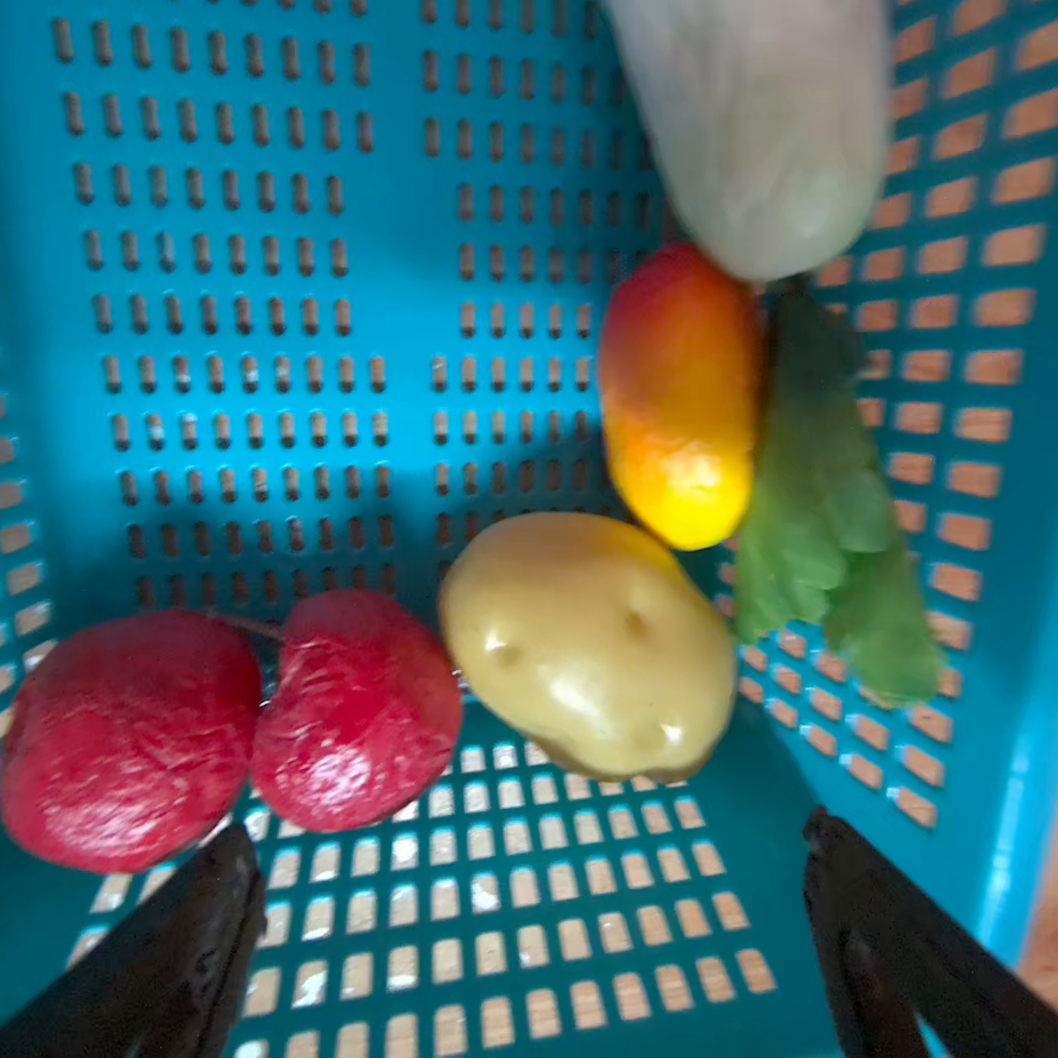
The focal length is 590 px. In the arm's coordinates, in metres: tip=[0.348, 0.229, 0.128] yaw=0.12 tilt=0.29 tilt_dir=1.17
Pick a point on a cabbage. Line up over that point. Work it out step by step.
Cabbage: at (758, 78)
Where the gripper would land: (491, 655)
Offset right in the image ~ 0.052 m
Offset up in the image ~ 0.123 m
Image right, in the arm's axes = (cos(yaw), sin(yaw)) = (cos(0.12), sin(0.12)) = (0.993, 0.120)
Image up, in the arm's axes = (-sin(yaw), cos(yaw)) = (-0.120, 0.993)
Move = offset right * image right + offset up * image up = 0.052 * (0.993, 0.120) + 0.123 * (-0.120, 0.993) = (0.037, 0.128) m
New position = tip + move = (0.348, 0.229) + (0.037, 0.128) = (0.385, 0.357) m
Length of the move = sqrt(0.037**2 + 0.128**2) = 0.133 m
Lined up already (within 0.02 m)? 0.133 >= 0.02, so no
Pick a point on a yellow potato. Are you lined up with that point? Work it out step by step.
Yellow potato: at (587, 641)
Where the gripper would land: (491, 655)
Offset right in the image ~ 0.025 m
Offset up in the image ~ 0.005 m
Image right, in the arm's axes = (cos(yaw), sin(yaw)) = (cos(0.12), sin(0.12)) = (0.993, 0.120)
Image up, in the arm's axes = (-sin(yaw), cos(yaw)) = (-0.120, 0.993)
Move = offset right * image right + offset up * image up = 0.025 * (0.993, 0.120) + 0.005 * (-0.120, 0.993) = (0.024, 0.008) m
New position = tip + move = (0.348, 0.229) + (0.024, 0.008) = (0.372, 0.237) m
Length of the move = sqrt(0.024**2 + 0.008**2) = 0.025 m
Lined up (within 0.02 m)? 0.025 >= 0.02, so no
